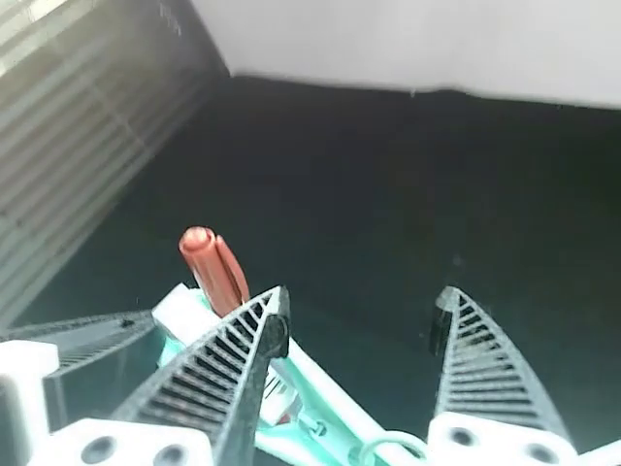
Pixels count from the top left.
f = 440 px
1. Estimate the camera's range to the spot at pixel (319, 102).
About 68.5cm.
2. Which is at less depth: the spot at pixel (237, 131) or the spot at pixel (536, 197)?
That would be the spot at pixel (536, 197).
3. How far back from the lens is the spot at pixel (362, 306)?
Estimated at 43.3cm.
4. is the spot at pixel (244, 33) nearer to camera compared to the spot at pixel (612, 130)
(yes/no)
no
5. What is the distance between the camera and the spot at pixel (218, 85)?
About 85.4cm.
